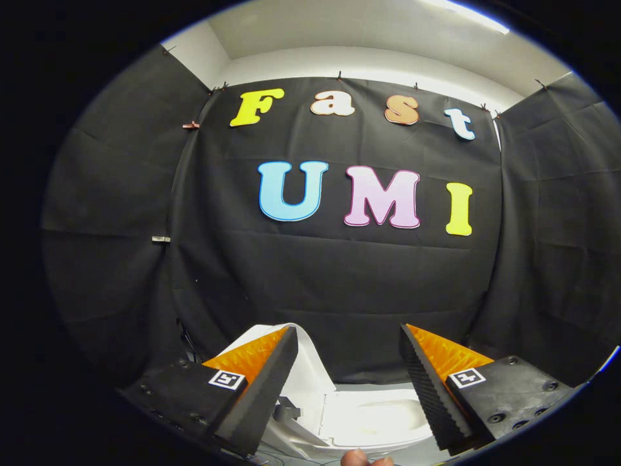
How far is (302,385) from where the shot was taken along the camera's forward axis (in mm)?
485

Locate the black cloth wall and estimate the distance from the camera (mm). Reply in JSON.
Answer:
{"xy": [346, 285], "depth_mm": 940}

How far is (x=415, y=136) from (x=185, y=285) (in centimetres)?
162.3

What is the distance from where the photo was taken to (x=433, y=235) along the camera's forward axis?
94.0 cm

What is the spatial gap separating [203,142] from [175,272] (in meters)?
0.875

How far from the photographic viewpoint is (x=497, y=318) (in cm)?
78.8

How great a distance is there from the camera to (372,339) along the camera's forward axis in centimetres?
93.2

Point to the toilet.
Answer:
(377, 421)

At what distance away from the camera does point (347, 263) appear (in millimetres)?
945

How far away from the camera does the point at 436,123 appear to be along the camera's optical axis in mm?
996

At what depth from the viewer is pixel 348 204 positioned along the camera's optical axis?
977mm

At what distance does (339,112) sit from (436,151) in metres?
0.622

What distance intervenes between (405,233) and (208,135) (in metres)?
1.318

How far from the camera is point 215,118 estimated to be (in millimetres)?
1087

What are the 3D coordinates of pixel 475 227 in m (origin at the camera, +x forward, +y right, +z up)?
(0.934, 0.923, 0.048)

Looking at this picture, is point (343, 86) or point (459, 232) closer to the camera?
point (459, 232)

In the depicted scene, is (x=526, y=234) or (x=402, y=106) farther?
(x=402, y=106)

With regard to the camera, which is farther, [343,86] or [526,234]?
[343,86]

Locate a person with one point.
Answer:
(358, 458)

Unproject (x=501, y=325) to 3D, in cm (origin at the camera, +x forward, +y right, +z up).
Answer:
(74.0, 108.0, -62.6)
